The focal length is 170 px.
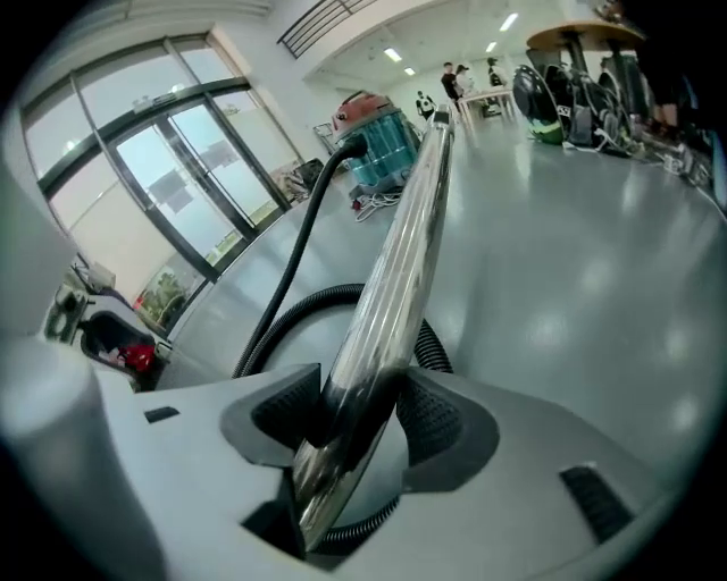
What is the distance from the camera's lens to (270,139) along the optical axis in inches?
92.27

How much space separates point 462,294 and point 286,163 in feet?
11.837

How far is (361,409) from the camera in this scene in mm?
84

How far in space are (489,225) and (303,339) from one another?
1.674ft

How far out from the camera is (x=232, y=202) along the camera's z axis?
1.989m

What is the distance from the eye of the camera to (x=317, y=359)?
0.321m

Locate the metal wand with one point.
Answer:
(398, 262)

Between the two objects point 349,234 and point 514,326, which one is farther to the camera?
point 349,234

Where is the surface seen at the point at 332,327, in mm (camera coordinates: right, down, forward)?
(-57, 95, 365)

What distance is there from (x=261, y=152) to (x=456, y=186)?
3218 mm

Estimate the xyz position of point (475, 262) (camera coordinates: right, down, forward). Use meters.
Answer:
(0.225, -0.041, 0.293)

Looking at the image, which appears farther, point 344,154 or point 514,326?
point 344,154

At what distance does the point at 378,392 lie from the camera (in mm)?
87

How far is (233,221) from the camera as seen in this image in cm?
203.4

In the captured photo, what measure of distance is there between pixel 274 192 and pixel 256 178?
37.0 cm

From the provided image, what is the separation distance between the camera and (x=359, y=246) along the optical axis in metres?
0.551

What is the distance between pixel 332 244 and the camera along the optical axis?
671 millimetres

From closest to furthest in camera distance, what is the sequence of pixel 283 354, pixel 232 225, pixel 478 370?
pixel 478 370
pixel 283 354
pixel 232 225
